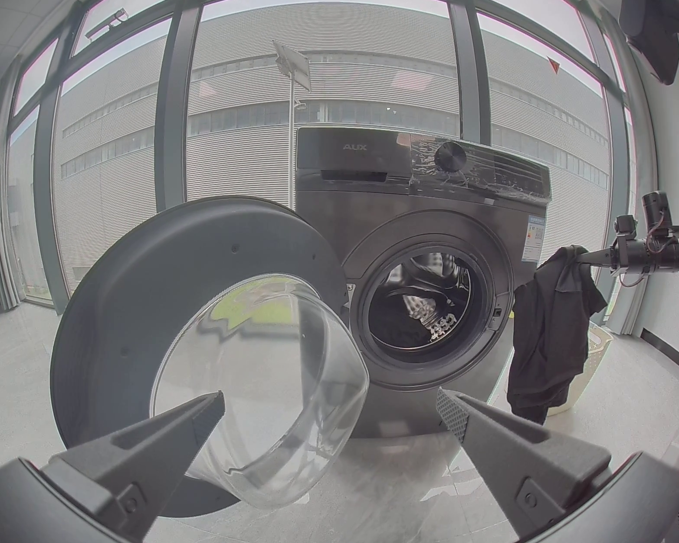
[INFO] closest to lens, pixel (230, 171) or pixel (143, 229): Pixel (143, 229).
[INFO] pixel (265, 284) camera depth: 243 millimeters.
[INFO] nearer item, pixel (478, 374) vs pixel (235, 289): Pixel (235, 289).
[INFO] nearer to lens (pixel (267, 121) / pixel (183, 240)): Pixel (183, 240).
